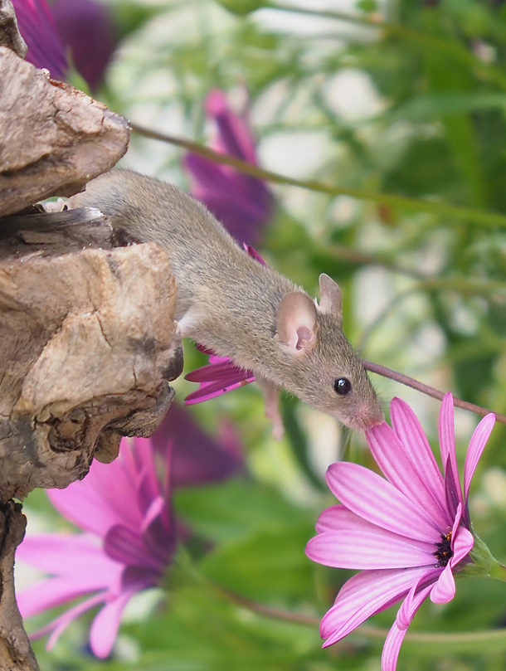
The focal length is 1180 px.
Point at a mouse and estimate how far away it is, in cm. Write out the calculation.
Location: (244, 301)
Endpoints: (104, 174), (378, 423)
Size in the image = sqrt((378 - 104)**2 + (423 - 174)**2) = 370 px
True size ~ 8.1 cm
Distance from the camera = focal length * true size / size in the image = 1180 * 8.1 / 370 = 25.8 cm
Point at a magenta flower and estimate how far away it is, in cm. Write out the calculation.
Location: (104, 546)
Endpoints: (49, 647), (152, 444)
Size in the image = sqrt((152 - 49)**2 + (647 - 444)**2) = 228 px
True size ~ 5.2 cm
Distance from the camera = focal length * true size / size in the image = 1180 * 5.2 / 228 = 26.9 cm
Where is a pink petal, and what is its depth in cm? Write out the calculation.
Location: (366, 551)
Endpoints: (306, 547), (432, 556)
Size in the image = sqrt((432 - 306)**2 + (556 - 547)**2) = 126 px
True size ~ 2.3 cm
Distance from the camera = focal length * true size / size in the image = 1180 * 2.3 / 126 = 21.5 cm
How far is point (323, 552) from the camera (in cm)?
21.4
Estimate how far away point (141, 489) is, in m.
0.26
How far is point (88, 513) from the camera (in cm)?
27.0
